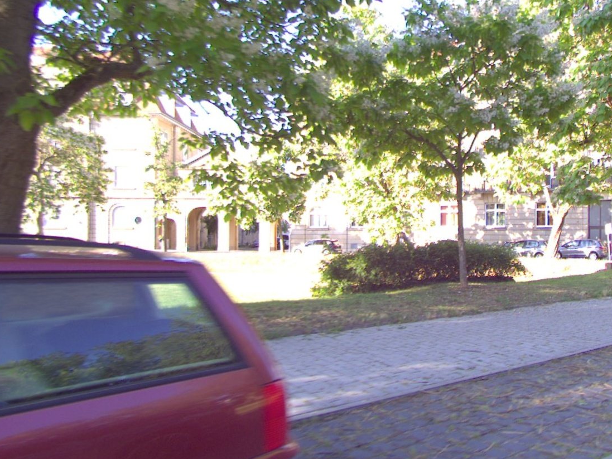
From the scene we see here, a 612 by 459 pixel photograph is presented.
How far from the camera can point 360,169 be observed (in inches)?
1292

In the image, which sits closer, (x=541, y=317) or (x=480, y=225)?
(x=541, y=317)

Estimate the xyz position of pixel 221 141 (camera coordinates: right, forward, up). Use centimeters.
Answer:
(-149, 1044, 155)

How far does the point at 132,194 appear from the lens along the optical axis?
61.8 m

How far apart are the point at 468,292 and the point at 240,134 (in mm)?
5391

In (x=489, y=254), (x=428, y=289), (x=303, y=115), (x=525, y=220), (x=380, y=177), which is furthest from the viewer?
(x=525, y=220)

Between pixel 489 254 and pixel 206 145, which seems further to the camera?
pixel 489 254

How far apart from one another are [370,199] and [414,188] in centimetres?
270

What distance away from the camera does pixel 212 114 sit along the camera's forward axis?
963 cm

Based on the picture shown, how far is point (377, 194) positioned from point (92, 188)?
29.2 meters

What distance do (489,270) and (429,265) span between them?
2042 millimetres

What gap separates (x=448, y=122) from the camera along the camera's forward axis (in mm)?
10778

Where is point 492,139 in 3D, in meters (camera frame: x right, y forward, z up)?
(3.33, 9.55, 1.55)

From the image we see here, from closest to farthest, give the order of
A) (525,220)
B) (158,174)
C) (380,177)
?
(380,177)
(158,174)
(525,220)

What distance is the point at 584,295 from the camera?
11.7 meters

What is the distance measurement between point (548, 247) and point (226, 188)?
79.3 ft

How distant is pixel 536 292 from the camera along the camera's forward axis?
37.6ft

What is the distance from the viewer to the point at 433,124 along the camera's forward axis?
1153cm

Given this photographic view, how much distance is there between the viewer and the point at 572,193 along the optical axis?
55.9ft

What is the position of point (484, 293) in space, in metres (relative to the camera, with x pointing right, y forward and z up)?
(3.70, 11.06, -1.27)

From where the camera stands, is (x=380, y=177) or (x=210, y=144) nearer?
(x=210, y=144)

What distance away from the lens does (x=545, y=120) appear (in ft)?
33.8

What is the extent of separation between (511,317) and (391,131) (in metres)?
4.64
